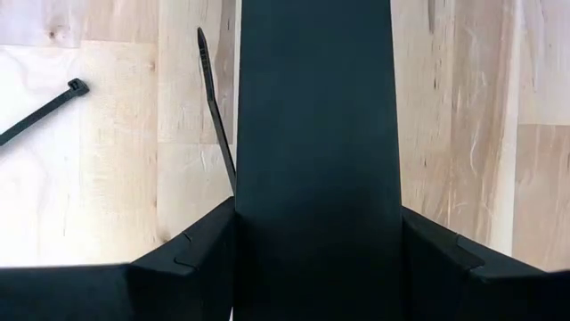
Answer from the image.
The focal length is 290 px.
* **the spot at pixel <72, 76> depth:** 164 millimeters
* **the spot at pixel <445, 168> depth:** 179 millimeters
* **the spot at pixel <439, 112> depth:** 178 millimeters
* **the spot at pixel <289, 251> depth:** 84 millimeters
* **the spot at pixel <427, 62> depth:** 177 millimeters
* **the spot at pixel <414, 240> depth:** 78 millimeters
